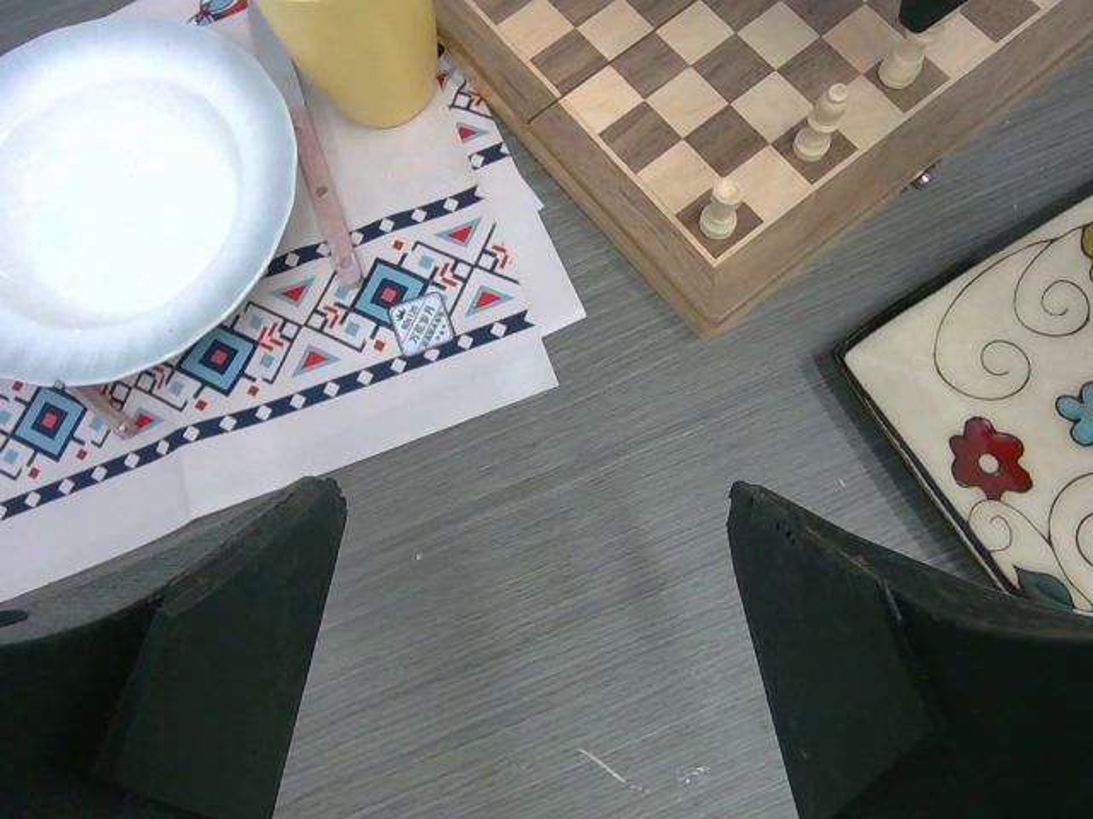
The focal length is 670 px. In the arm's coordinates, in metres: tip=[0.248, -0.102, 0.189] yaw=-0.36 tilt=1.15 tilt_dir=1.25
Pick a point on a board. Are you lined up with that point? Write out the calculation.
Board: pixel (646, 101)
Where the gripper would land if lowered vertically: (570, 548)
Error right in the picture ~ 0.042 m
Error up in the picture ~ 0.221 m
Picture right, in the arm's axes = (cos(yaw), sin(yaw)) = (cos(-0.36), sin(-0.36)) = (0.936, -0.352)
Picture up, in the arm's axes = (-sin(yaw), cos(yaw)) = (0.352, 0.936)
Move = error right * picture right + error up * picture up = 0.042 * (0.936, -0.352) + 0.221 * (0.352, 0.936) = (0.117, 0.192) m
New position = tip + move = (0.248, -0.102) + (0.117, 0.192) = (0.365, 0.090) m
Length of the move = sqrt(0.117**2 + 0.192**2) = 0.225 m
Lined up (within 0.02 m)? 0.225 >= 0.02, so no
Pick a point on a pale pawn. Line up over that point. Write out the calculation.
Pale pawn: pixel (813, 137)
Where the gripper would land if lowered vertically: (570, 548)
Error right in the picture ~ 0.119 m
Error up in the picture ~ 0.188 m
Picture right, in the arm's axes = (cos(yaw), sin(yaw)) = (cos(-0.36), sin(-0.36)) = (0.936, -0.352)
Picture up, in the arm's axes = (-sin(yaw), cos(yaw)) = (0.352, 0.936)
Move = error right * picture right + error up * picture up = 0.119 * (0.936, -0.352) + 0.188 * (0.352, 0.936) = (0.178, 0.134) m
New position = tip + move = (0.248, -0.102) + (0.178, 0.134) = (0.426, 0.032) m
Length of the move = sqrt(0.178**2 + 0.134**2) = 0.223 m
Lined up already (within 0.02 m)? 0.223 >= 0.02, so no
